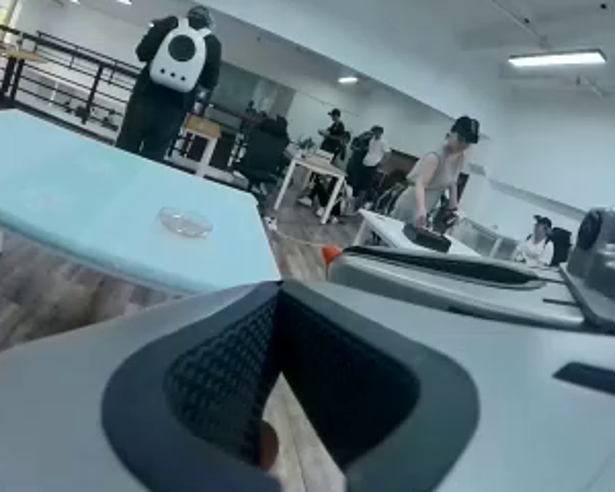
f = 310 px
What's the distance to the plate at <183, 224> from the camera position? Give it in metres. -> 0.81 m
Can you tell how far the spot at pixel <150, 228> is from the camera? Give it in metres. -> 0.74 m
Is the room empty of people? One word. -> No
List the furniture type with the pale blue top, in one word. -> Table
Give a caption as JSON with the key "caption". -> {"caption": "A tilted view past a gripper of a busy room with people, tables and a wooden-look floor"}
